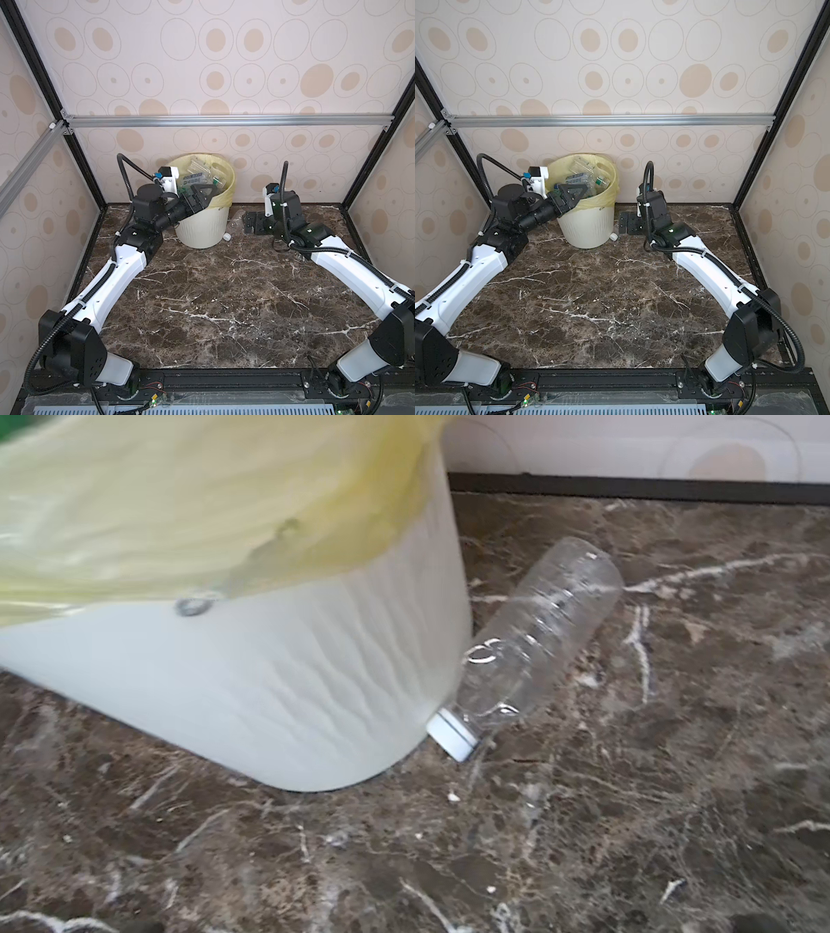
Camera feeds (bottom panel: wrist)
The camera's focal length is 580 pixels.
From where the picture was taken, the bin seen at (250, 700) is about 0.262 m away.
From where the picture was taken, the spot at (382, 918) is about 0.365 m away.
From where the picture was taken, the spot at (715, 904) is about 0.320 m away.
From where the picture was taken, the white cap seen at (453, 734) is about 0.369 m away.
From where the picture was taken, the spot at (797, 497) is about 0.408 m away.
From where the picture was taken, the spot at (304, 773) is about 0.360 m away.
